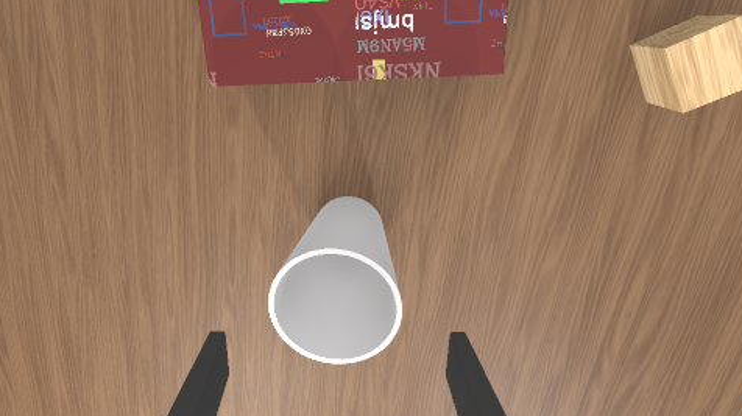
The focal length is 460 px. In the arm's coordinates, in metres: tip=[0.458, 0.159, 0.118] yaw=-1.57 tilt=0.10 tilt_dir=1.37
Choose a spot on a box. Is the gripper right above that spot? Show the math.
Box: pixel (356, 10)
Going straight down, the gripper lands at: (366, 154)
Gap right in the picture ~ -0.008 m
Gap up in the picture ~ 0.096 m
Picture right, in the arm's axes = (cos(yaw), sin(yaw)) = (cos(-1.57), sin(-1.57)) = (0.001, -1.000)
Picture up, in the arm's axes = (-sin(yaw), cos(yaw)) = (1.000, 0.001)
Move = gap right * picture right + gap up * picture up = -0.008 * (0.001, -1.000) + 0.096 * (1.000, 0.001) = (0.096, 0.008) m
New position = tip + move = (0.458, 0.159) + (0.096, 0.008) = (0.554, 0.167) m
Distance to move = sqrt(0.096**2 + 0.008**2) = 0.096 m
Lined up (within 0.02 m)? 0.096 >= 0.02, so no
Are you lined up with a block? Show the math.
Block: pixel (696, 63)
Going straight down, the gripper lands at: (366, 154)
Gap right in the picture ~ 0.180 m
Gap up in the picture ~ 0.070 m
Picture right, in the arm's axes = (cos(yaw), sin(yaw)) = (cos(-1.57), sin(-1.57)) = (0.001, -1.000)
Picture up, in the arm's axes = (-sin(yaw), cos(yaw)) = (1.000, 0.001)
Move = gap right * picture right + gap up * picture up = 0.180 * (0.001, -1.000) + 0.070 * (1.000, 0.001) = (0.070, -0.180) m
New position = tip + move = (0.458, 0.159) + (0.070, -0.180) = (0.528, -0.021) m
Distance to move = sqrt(0.070**2 + (-0.180)**2) = 0.193 m
Lined up (within 0.02 m)? 0.193 >= 0.02, so no
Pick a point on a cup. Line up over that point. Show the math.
Cup: pixel (339, 287)
Going straight down, the gripper lands at: (366, 154)
Gap right in the picture ~ -0.015 m
Gap up in the picture ~ -0.084 m
Picture right, in the arm's axes = (cos(yaw), sin(yaw)) = (cos(-1.57), sin(-1.57)) = (0.001, -1.000)
Picture up, in the arm's axes = (-sin(yaw), cos(yaw)) = (1.000, 0.001)
Move = gap right * picture right + gap up * picture up = -0.015 * (0.001, -1.000) + (-0.084) * (1.000, 0.001) = (-0.084, 0.015) m
New position = tip + move = (0.458, 0.159) + (-0.084, 0.015) = (0.374, 0.174) m
Distance to move = sqrt((-0.084)**2 + 0.015**2) = 0.085 m
Lined up already (within 0.02 m)? 0.085 >= 0.02, so no
